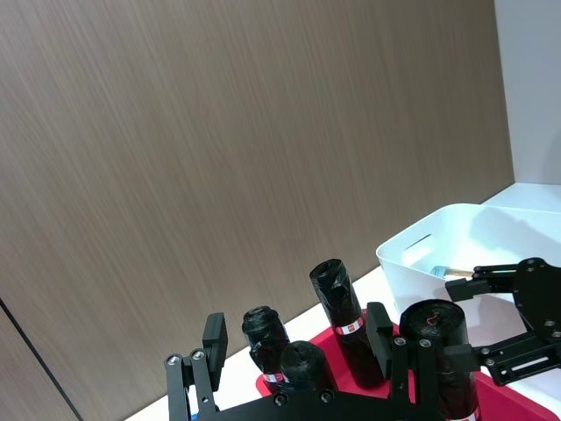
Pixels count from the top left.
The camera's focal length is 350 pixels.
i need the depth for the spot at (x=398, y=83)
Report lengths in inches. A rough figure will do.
Somewhere near 26 inches.
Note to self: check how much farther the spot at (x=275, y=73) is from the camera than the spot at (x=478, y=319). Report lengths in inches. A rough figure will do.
The gap is 6 inches.
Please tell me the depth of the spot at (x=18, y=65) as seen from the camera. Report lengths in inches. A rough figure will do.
The depth is 16 inches.
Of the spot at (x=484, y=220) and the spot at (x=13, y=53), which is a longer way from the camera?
The spot at (x=484, y=220).
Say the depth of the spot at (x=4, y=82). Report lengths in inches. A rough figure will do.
16 inches or so.
